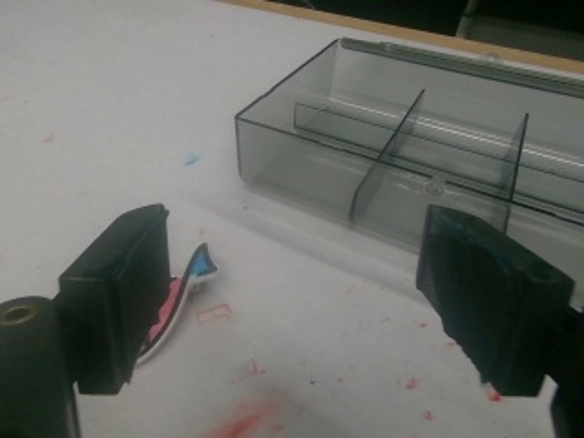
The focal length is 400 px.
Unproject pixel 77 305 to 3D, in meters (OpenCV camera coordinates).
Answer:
(-0.036, 0.015, 0.064)

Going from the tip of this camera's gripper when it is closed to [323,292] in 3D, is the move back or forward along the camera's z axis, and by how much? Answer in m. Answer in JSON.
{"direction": "forward", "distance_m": 0.053}

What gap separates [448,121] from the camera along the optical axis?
25.6cm

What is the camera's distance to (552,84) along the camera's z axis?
0.742 ft

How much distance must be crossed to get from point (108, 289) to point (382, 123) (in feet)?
0.761

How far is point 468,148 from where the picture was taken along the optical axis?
0.805ft

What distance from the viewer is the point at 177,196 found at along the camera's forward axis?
0.205 meters

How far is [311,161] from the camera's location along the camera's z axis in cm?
17.4

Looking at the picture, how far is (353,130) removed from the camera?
0.833ft

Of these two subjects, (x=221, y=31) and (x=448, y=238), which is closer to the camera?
(x=448, y=238)

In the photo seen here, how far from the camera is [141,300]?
7.6 centimetres

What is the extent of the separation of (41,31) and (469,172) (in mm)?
406

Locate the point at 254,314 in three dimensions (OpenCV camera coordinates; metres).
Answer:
(-0.015, 0.038, 0.156)

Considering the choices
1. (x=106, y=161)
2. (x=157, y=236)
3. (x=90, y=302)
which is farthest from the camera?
(x=106, y=161)

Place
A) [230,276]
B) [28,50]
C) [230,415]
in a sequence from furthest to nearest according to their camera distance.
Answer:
[28,50], [230,276], [230,415]

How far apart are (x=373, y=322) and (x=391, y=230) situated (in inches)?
1.98

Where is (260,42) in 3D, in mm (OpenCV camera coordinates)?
(-30, -164, 368)

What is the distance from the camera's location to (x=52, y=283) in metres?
0.159

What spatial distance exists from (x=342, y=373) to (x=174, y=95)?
0.752 feet

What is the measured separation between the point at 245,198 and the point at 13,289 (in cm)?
11.2

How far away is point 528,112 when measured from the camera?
0.235 meters

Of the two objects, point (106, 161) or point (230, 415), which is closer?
point (230, 415)

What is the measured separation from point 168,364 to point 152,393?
11mm

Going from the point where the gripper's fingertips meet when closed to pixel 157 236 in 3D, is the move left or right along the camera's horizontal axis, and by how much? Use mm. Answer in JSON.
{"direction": "left", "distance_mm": 30}

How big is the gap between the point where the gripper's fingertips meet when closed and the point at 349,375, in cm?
5.9

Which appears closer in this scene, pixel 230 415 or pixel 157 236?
pixel 157 236

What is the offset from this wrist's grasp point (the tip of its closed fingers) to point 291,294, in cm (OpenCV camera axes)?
(-0.1, 2.5, 5.1)
